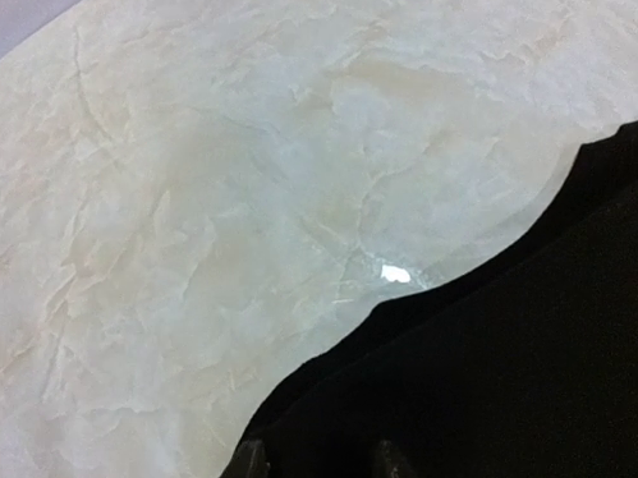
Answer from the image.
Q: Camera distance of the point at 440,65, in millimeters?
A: Depth: 192 mm.
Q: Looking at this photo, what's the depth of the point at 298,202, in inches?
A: It's 6.8 in away.
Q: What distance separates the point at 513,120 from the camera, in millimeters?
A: The point at 513,120 sits about 177 mm away.
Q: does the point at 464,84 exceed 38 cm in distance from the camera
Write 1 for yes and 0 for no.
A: 0
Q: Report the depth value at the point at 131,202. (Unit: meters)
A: About 0.182 m from the camera.
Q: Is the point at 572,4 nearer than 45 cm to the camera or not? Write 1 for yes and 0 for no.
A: 1
